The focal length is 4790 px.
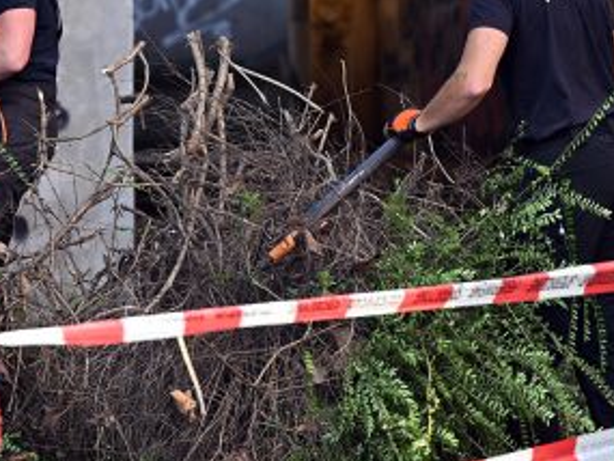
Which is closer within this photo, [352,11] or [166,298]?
[166,298]

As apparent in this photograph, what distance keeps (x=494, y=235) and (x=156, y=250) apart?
1.01 meters

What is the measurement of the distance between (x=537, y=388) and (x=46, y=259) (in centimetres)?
172

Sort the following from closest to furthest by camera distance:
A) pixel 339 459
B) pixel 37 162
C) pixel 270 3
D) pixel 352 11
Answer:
pixel 339 459 < pixel 37 162 < pixel 352 11 < pixel 270 3

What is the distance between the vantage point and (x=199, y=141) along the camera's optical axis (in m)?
14.0

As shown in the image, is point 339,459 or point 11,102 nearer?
point 339,459

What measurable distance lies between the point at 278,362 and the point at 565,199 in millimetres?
1021

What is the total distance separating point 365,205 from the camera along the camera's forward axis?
1369 cm

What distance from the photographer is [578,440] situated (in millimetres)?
12538

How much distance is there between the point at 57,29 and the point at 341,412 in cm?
343

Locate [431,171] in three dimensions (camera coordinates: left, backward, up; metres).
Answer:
(-0.37, -14.10, 0.17)

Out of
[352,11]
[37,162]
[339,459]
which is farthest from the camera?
[352,11]

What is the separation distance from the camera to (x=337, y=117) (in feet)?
47.9

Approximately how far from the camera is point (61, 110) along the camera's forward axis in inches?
876

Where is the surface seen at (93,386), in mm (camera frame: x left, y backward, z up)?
(605, -13582, -443)

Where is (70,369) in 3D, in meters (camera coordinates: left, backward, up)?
(0.68, -13.69, -0.40)

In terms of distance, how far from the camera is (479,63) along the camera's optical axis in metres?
13.8

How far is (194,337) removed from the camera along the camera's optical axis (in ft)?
43.7

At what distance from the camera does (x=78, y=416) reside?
45.1 feet

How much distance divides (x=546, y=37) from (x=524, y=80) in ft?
0.48

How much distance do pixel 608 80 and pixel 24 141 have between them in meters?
2.39

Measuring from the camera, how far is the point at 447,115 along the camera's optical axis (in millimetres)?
13633

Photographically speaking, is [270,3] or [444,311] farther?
[270,3]
